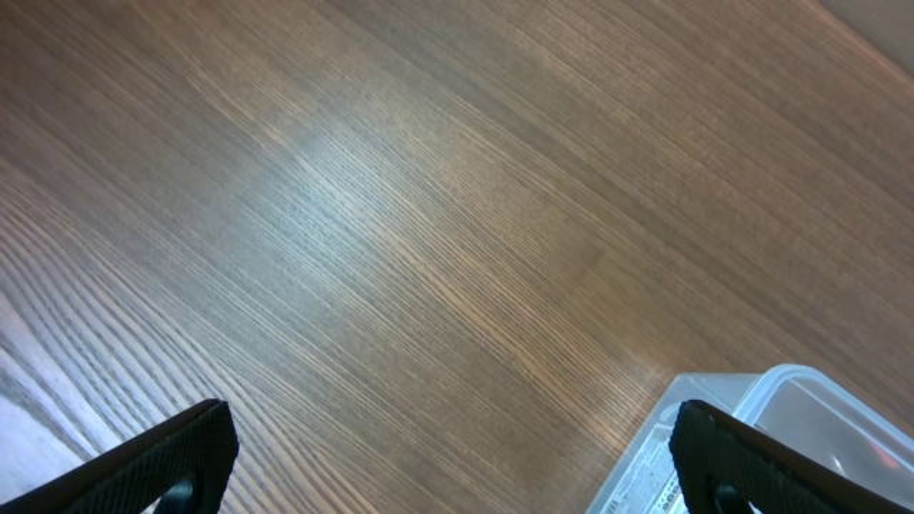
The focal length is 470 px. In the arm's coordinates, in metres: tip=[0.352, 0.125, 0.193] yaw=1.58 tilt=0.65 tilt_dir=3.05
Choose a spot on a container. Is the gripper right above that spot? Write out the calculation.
Container: pixel (854, 437)
Spot straight below the gripper: (431, 370)
Offset right in the image ~ 0.292 m
Offset up in the image ~ -0.046 m
Image right, in the arm's axes = (cos(yaw), sin(yaw)) = (cos(1.58), sin(1.58)) = (-0.009, 1.000)
Image up, in the arm's axes = (-sin(yaw), cos(yaw)) = (-1.000, -0.009)
Move = offset right * image right + offset up * image up = 0.292 * (-0.009, 1.000) + (-0.046) * (-1.000, -0.009) = (0.043, 0.292) m
Target = tip + move = (0.352, 0.125) + (0.043, 0.292) = (0.395, 0.417) m
Distance to move = sqrt(0.043**2 + 0.292**2) = 0.295 m
Lined up (within 0.02 m)? 0.295 >= 0.02, so no
